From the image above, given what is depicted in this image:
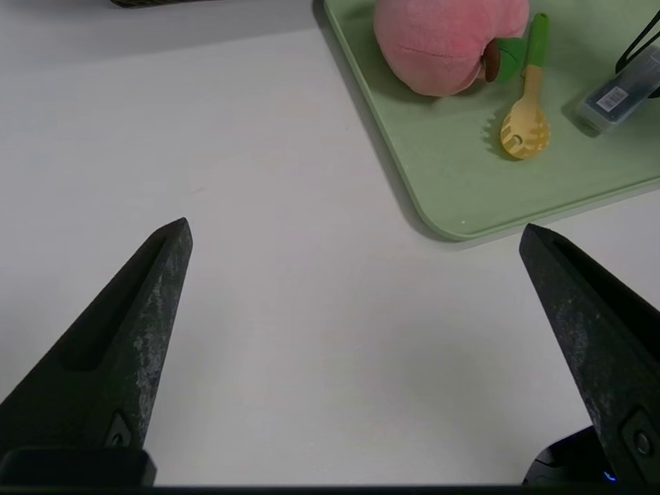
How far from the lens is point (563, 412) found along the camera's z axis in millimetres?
293

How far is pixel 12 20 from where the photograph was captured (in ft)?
1.101

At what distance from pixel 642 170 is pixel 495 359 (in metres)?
0.225

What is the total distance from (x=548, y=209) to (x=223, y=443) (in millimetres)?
289

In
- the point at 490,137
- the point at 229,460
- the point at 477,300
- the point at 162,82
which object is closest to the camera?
the point at 229,460

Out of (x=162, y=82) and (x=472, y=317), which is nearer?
(x=472, y=317)

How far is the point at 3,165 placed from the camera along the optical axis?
292 millimetres

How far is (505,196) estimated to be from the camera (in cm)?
34.7

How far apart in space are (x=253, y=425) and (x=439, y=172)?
0.740 ft

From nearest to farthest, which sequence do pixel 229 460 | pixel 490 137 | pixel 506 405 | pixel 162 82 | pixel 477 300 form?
1. pixel 229 460
2. pixel 506 405
3. pixel 477 300
4. pixel 162 82
5. pixel 490 137

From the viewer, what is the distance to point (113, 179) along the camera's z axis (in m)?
0.302

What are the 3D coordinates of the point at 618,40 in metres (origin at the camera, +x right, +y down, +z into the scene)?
(0.283, -0.203, 0.438)

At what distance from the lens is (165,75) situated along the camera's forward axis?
33.9 centimetres

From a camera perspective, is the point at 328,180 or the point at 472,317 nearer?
the point at 472,317

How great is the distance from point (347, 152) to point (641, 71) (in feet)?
0.946

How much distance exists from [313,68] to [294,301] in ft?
0.649

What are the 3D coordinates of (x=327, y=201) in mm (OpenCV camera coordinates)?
(-2, -33, 322)

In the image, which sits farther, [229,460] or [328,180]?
[328,180]

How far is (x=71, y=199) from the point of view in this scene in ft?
0.956

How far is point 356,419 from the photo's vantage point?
10.65 inches

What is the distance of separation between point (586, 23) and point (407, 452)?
437 mm

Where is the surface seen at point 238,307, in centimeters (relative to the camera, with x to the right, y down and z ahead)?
(-5.9, 3.9, 28.3)

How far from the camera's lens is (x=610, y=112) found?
378 mm
